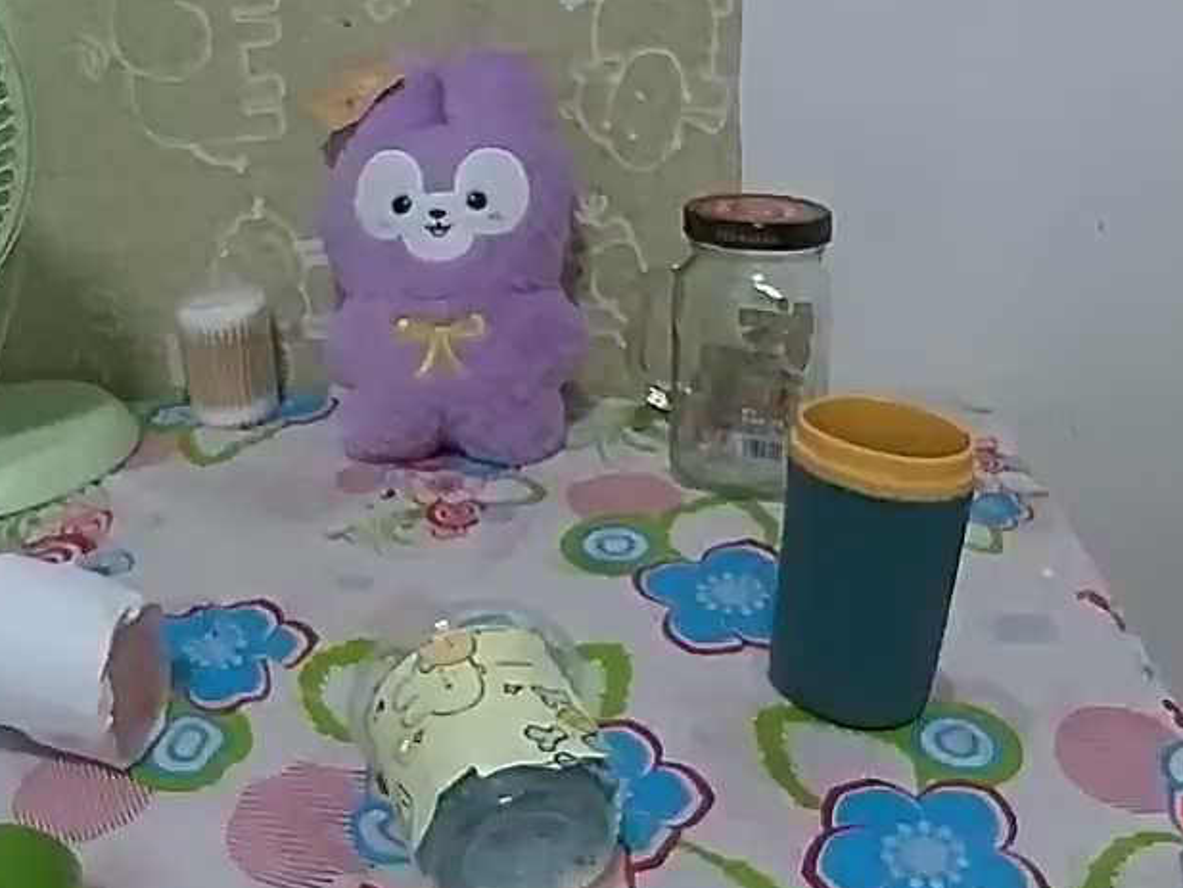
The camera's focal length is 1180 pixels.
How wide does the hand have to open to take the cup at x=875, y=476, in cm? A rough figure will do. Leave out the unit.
6
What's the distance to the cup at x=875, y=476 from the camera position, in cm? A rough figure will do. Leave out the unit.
37
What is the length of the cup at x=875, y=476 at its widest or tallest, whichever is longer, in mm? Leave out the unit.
119
